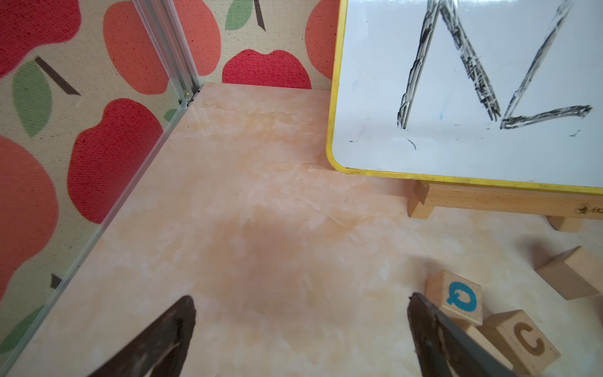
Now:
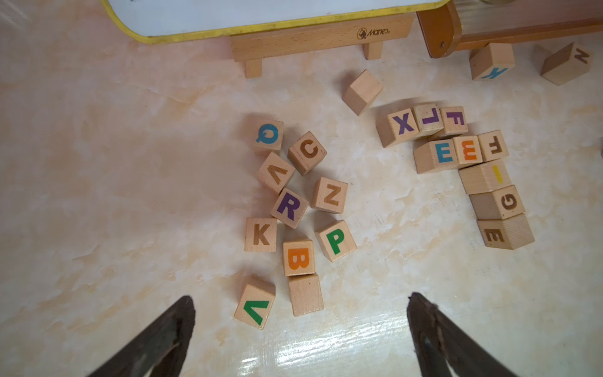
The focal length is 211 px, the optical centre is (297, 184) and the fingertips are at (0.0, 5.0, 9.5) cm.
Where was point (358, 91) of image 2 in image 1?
[580, 273]
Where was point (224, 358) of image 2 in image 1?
out of view
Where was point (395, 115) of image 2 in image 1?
out of view
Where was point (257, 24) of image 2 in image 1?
[451, 177]
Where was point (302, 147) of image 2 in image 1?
[518, 333]
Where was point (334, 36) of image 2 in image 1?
[546, 204]
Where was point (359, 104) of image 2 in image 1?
[579, 288]
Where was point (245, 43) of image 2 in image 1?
[444, 191]
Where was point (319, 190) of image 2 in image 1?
out of view
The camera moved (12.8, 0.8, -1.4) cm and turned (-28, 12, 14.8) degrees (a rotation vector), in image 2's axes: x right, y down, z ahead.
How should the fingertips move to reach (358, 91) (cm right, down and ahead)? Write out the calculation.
In image 1: (580, 273)
Lens distortion: small
Without the rotation = (580, 273) rotated by (28, -12, -14.8) degrees = (481, 105)
Disparity in x = 481 - 358 = 123 px
Pixels from centre = 481 - 297 = 184 px
Depth = (focal length · move right - pixels from centre · move ahead) / disparity = (211 · 12.8 - 184 · (-1.4)) / 123 = (2700.8 - (-257.6)) / 123 = 2958.4 / 123 = 24.1 cm
Right of the camera ≈ 6.9 cm
Down from the camera ≈ -9.9 cm
Offset = (right, down, depth) - fingertips = (6.9, -9.9, 24.1) - (0.0, 5.0, 9.5) = (6.9, -14.9, 14.6) cm
Between the fingers? no
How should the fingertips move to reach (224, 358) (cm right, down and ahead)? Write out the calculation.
In image 1: out of view, so can't triangulate
Depth ≈ 20.9 cm
Right of the camera ≈ -7.3 cm
Down from the camera ≈ 16.1 cm
Offset = (right, down, depth) - fingertips = (-7.3, 16.1, 20.9) - (0.0, 5.0, 9.5) = (-7.3, 11.1, 11.4) cm
Between the fingers? no
